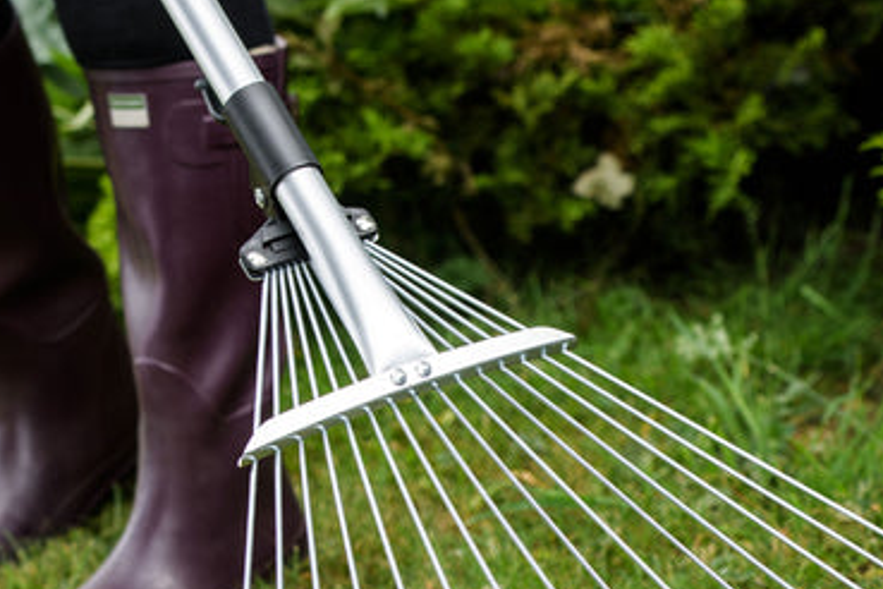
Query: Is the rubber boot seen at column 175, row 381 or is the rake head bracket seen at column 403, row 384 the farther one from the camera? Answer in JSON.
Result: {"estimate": "rubber boot"}
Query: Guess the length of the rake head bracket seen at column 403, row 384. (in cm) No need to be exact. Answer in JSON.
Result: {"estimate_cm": 17}
